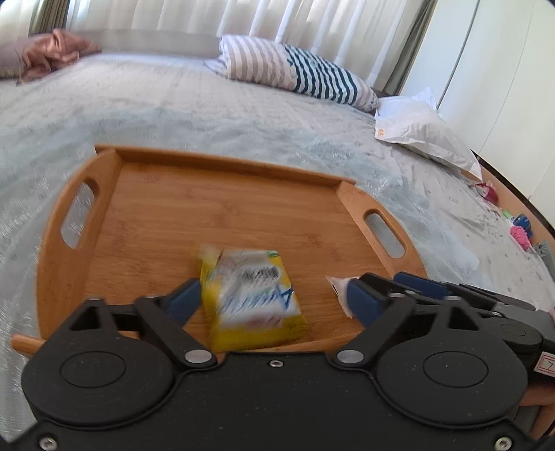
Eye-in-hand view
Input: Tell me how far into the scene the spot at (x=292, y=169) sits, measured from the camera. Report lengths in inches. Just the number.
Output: 14.2
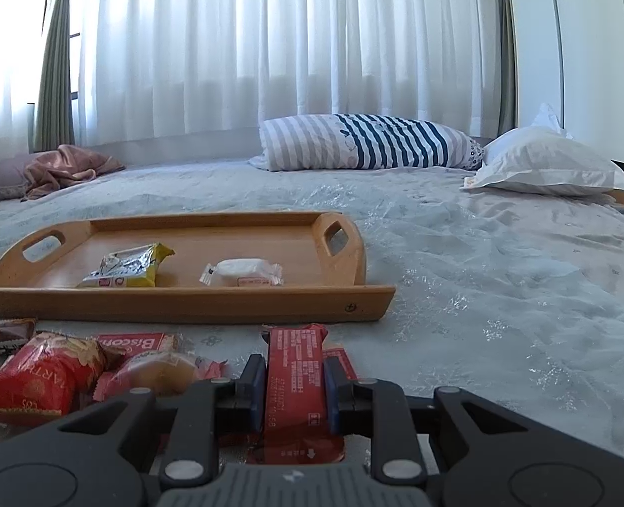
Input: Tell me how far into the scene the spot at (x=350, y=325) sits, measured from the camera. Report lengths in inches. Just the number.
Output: 10.0
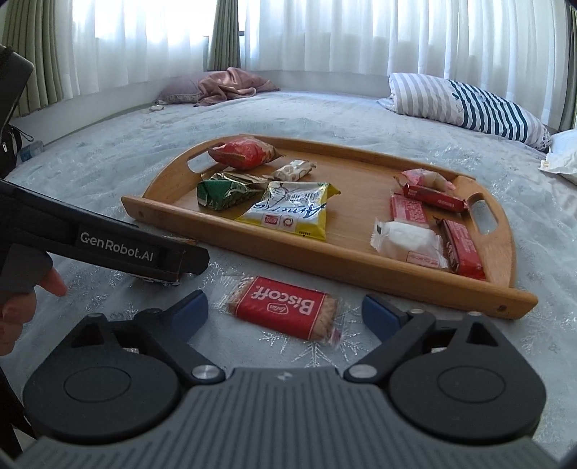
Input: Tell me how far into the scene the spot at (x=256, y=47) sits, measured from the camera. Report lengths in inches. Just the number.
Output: 58.9
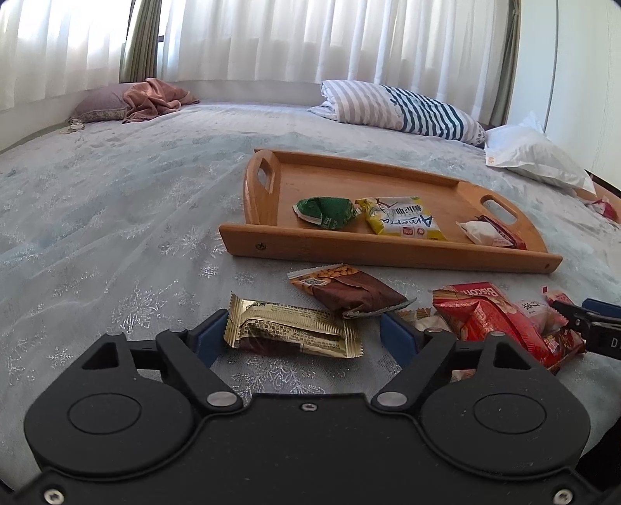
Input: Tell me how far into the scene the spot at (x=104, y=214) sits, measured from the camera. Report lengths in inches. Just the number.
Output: 9.2
